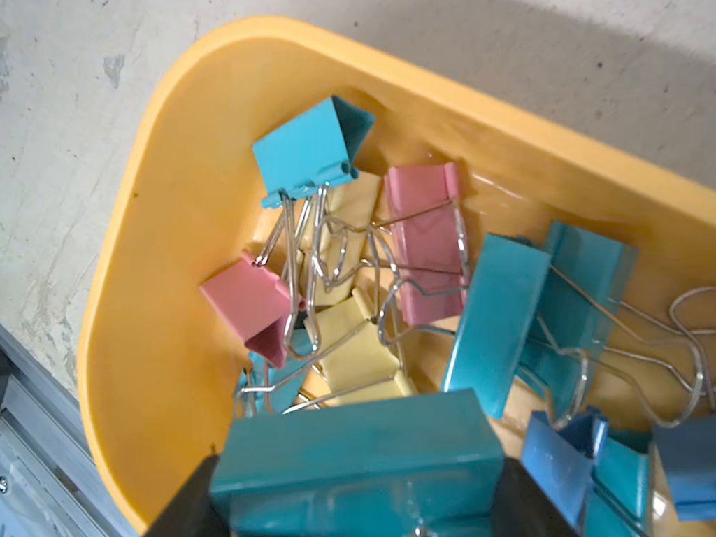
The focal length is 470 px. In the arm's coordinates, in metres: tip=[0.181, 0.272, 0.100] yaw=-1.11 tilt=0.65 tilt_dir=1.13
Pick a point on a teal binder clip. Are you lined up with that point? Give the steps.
Teal binder clip: at (357, 452)
Where the gripper would land if lowered vertically: (362, 489)
Offset right in the image ≈ 0.004 m
Offset up in the image ≈ 0.013 m
Image right, in the arm's axes = (cos(yaw), sin(yaw)) = (cos(-1.11), sin(-1.11)) = (0.445, -0.896)
Image up, in the arm's axes = (-sin(yaw), cos(yaw)) = (0.896, 0.445)
Move = offset right × image right + offset up × image up = 0.004 × (0.445, -0.896) + 0.013 × (0.896, 0.445) = (0.013, 0.002) m
New position = tip + move = (0.181, 0.272) + (0.013, 0.002) = (0.194, 0.274) m
Length of the move = √(0.013² + 0.002²) = 0.013 m
Lined up (within 0.02 m)? 0.013 < 0.02, so yes
